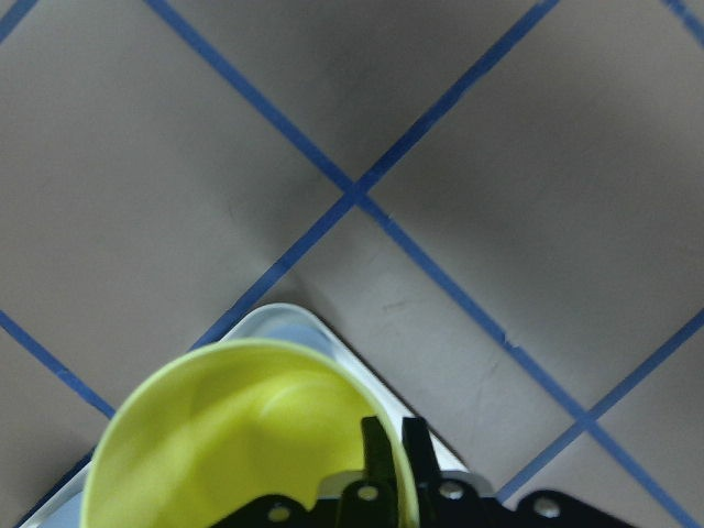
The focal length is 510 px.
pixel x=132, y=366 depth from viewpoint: 36.6 centimetres
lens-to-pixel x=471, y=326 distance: 36.5 centimetres
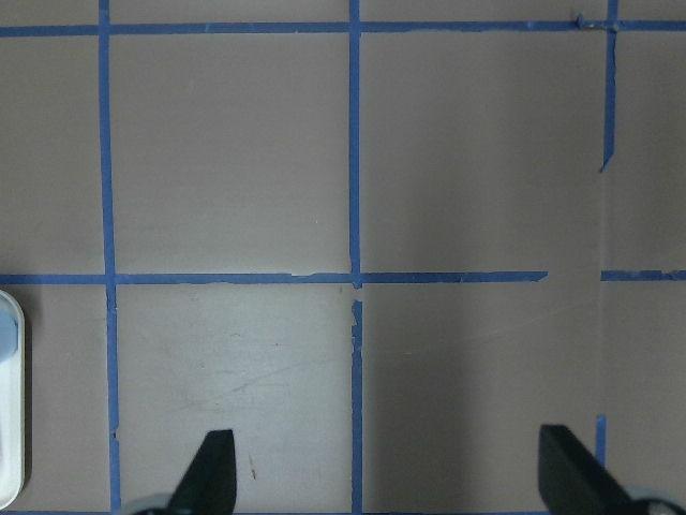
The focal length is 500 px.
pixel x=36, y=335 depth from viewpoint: 49.0 centimetres
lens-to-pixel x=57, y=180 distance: 48.2 centimetres
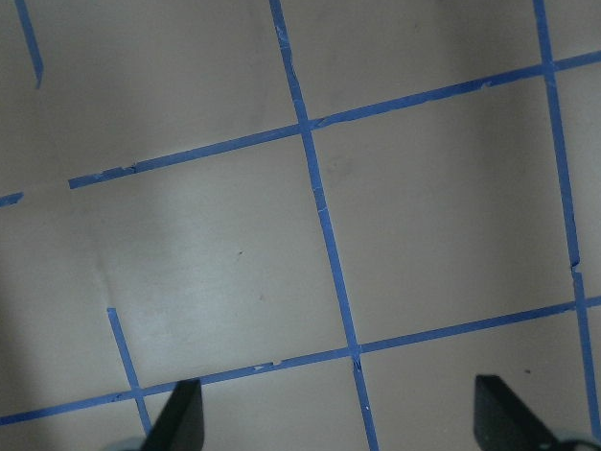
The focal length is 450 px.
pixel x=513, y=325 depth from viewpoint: 46.7 centimetres
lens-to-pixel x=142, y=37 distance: 43.6 centimetres
